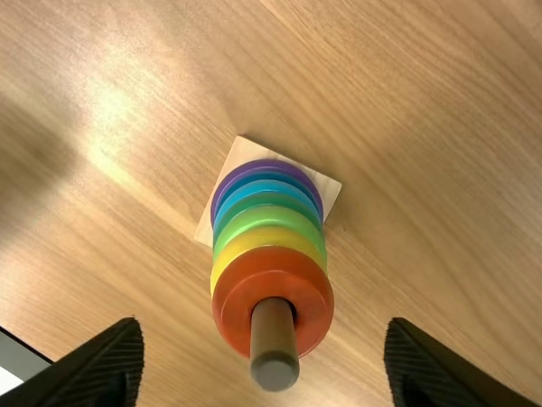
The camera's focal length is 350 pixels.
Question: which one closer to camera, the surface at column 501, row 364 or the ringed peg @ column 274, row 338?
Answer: ringed peg @ column 274, row 338

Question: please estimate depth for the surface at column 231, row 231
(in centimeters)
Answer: 16.0

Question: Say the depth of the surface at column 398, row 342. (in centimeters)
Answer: 8.5

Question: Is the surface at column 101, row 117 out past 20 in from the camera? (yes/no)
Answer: no

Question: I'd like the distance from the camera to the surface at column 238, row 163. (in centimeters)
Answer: 24.7

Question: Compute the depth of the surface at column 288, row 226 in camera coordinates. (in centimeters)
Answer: 15.4

